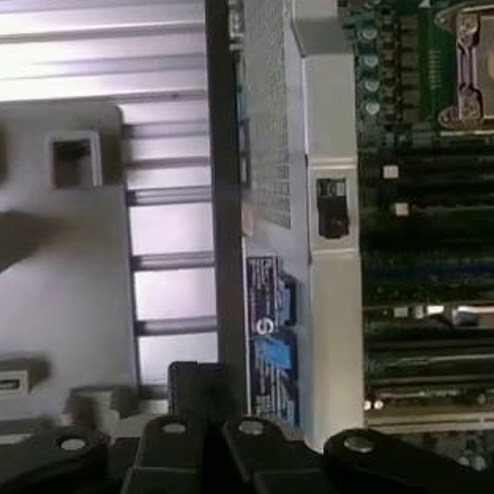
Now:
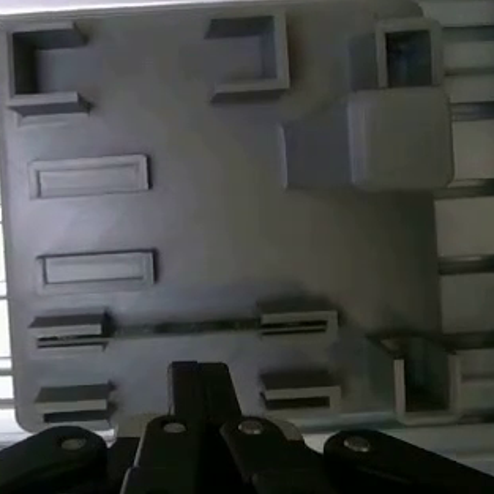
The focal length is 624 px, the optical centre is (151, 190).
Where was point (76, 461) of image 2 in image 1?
on the gripper
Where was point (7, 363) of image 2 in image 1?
out of view
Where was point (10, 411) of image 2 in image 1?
out of view
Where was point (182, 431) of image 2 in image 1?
on the gripper
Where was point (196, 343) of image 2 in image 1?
out of view
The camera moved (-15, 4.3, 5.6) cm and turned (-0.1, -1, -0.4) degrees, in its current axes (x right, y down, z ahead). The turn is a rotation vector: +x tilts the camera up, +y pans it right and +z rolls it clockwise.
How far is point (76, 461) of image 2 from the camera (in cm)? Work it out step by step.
In image 1: it moves with the camera, so can't triangulate
Depth ~ 9.5 cm
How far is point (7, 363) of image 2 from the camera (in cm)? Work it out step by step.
In image 1: out of view, so can't triangulate
Depth ~ 32.3 cm
